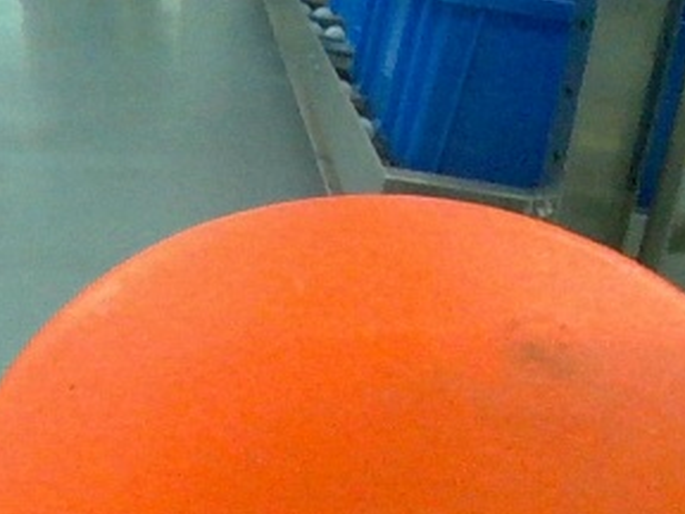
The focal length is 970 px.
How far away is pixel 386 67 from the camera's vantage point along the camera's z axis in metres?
0.966

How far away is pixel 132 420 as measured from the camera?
0.070 meters

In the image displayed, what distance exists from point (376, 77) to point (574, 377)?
0.963 meters

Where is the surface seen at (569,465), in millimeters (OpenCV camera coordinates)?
(16, 15, 70)

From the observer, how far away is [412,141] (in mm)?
871

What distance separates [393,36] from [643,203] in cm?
29.5

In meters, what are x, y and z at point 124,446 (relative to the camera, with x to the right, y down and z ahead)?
(-0.016, 0.014, 0.068)

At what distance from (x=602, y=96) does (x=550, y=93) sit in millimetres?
93

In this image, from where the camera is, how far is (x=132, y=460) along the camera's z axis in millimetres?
68

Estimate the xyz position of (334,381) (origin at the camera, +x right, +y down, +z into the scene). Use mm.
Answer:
(-1, 9, 72)

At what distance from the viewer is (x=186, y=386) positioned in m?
0.072

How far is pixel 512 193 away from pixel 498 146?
4.4cm

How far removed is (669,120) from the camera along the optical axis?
34.63 inches

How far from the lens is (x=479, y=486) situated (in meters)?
0.067

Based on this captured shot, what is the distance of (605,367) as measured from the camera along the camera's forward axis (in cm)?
7.5

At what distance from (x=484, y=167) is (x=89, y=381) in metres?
0.815

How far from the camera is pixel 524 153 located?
864 mm

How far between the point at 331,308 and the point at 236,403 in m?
0.012
